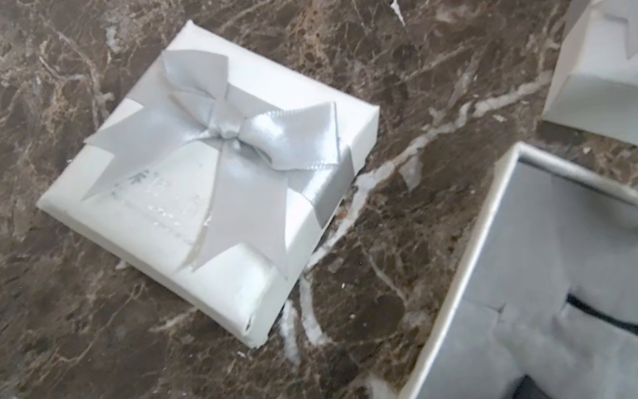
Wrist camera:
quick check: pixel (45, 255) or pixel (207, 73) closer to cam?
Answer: pixel (207, 73)
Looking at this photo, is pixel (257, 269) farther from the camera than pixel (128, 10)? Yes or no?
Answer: No
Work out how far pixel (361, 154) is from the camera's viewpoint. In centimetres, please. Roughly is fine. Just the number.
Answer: 14
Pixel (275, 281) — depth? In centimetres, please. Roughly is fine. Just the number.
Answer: 12
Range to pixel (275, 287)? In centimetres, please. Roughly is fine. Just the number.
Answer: 12
